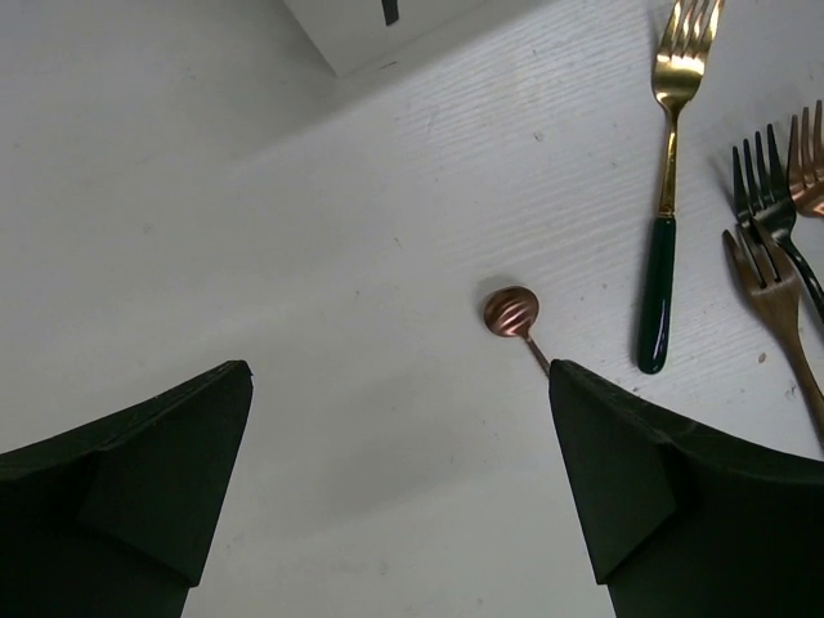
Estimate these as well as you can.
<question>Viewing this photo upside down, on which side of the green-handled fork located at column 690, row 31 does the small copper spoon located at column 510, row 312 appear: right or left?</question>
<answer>right</answer>
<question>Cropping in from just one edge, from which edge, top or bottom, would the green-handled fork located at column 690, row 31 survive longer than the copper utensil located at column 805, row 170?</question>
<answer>bottom</answer>
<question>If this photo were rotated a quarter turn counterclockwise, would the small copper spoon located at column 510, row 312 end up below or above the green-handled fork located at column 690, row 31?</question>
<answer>below</answer>
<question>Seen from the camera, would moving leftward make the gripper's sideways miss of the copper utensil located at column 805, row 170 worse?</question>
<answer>yes</answer>
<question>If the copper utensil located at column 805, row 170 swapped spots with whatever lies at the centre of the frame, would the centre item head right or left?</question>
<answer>right</answer>
